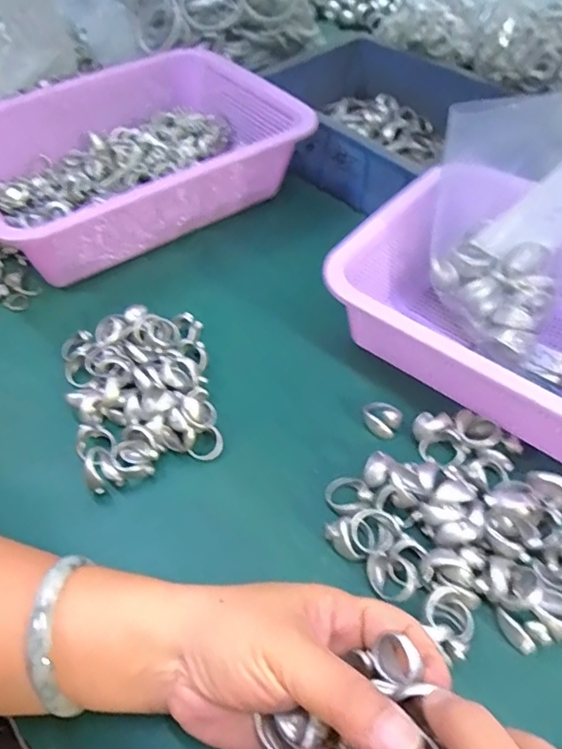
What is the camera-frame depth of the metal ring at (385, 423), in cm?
36.1
